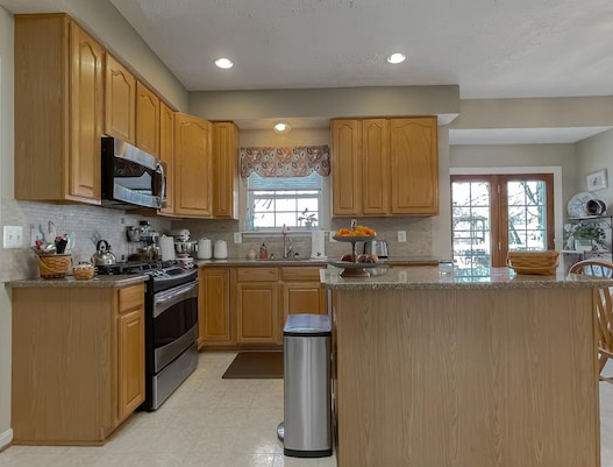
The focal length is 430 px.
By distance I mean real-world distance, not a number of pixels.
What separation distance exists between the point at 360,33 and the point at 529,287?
220 centimetres

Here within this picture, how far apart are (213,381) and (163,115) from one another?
2.27m

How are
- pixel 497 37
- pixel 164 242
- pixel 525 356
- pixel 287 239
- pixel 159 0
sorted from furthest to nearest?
pixel 287 239 > pixel 164 242 > pixel 497 37 > pixel 159 0 > pixel 525 356

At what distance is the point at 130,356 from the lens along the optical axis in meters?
2.48

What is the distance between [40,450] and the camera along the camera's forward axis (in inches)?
88.1

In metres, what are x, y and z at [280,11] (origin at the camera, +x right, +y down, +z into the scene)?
(-0.17, -1.49, 2.80)

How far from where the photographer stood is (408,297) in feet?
6.52

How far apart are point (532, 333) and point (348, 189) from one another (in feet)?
8.55

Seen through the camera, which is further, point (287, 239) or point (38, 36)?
point (287, 239)

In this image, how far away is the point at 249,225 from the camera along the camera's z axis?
190 inches

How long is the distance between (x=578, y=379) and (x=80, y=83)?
9.77 feet

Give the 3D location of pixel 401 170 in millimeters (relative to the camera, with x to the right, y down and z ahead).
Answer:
(956, -634, 4276)

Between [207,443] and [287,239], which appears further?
[287,239]

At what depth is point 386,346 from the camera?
1998 millimetres

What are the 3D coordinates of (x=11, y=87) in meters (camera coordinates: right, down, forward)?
(-1.61, -0.79, 2.27)

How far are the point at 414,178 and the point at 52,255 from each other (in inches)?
127

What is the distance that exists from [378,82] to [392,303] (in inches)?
109

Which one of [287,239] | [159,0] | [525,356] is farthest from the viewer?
[287,239]

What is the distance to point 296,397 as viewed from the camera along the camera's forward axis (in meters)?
2.12

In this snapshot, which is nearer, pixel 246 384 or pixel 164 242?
pixel 246 384

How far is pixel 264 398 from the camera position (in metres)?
2.97

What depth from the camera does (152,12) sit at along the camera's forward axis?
9.11 ft

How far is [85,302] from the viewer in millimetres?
2290
